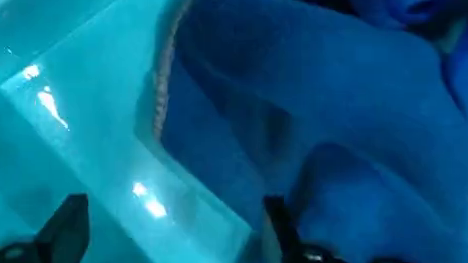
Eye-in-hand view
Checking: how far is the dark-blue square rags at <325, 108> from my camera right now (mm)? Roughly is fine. 141
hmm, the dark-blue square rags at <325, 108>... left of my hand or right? right
